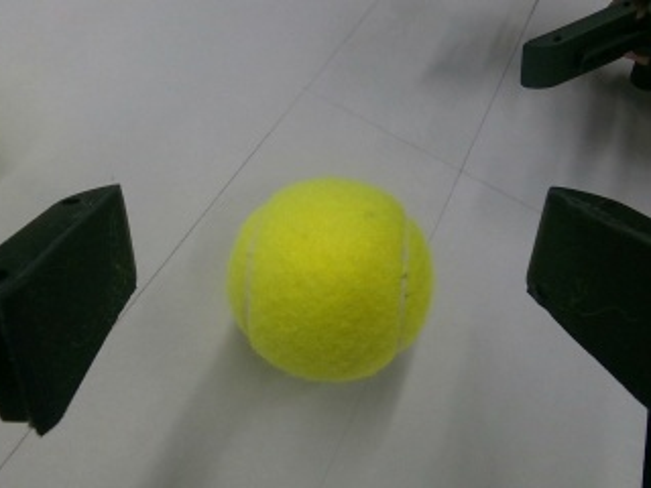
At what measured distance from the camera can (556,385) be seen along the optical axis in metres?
0.186

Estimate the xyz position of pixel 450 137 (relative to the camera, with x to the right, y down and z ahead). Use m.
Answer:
(0.067, -0.058, 0.243)

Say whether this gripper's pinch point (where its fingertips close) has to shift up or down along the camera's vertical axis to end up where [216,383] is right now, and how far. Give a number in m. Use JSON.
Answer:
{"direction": "down", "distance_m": 0.055}

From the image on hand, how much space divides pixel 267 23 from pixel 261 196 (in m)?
0.122

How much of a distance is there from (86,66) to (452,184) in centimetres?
19.2

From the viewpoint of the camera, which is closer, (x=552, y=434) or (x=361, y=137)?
(x=552, y=434)

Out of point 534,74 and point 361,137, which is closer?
point 534,74

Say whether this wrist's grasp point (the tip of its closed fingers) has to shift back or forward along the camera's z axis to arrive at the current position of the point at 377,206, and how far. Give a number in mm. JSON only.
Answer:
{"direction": "forward", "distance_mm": 23}

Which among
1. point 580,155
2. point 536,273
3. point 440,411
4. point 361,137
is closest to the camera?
point 536,273

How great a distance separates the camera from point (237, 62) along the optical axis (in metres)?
0.236

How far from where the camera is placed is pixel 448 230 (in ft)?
0.697

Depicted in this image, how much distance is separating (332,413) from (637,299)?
11.4cm

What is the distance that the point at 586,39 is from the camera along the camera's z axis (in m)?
0.182

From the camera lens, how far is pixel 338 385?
0.166 metres

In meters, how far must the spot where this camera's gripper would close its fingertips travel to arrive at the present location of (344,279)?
0.019

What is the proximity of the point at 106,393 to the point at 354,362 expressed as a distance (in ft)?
0.287

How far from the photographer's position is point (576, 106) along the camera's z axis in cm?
27.8

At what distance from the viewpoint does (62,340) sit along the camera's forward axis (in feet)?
0.223

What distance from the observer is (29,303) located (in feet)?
0.200

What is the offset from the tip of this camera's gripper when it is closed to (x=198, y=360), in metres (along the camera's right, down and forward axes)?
(-0.046, 0.047, 0.051)

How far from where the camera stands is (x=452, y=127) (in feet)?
0.809

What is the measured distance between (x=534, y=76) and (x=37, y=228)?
0.642 ft

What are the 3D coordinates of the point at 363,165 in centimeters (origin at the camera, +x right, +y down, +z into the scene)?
(1.8, -3.9, 22.0)

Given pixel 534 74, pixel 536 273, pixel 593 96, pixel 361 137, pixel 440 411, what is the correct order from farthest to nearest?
1. pixel 593 96
2. pixel 361 137
3. pixel 534 74
4. pixel 440 411
5. pixel 536 273

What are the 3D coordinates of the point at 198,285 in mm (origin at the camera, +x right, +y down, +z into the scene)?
(-51, 16, 173)

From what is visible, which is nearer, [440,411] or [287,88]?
[440,411]

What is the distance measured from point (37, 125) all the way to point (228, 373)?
0.463ft
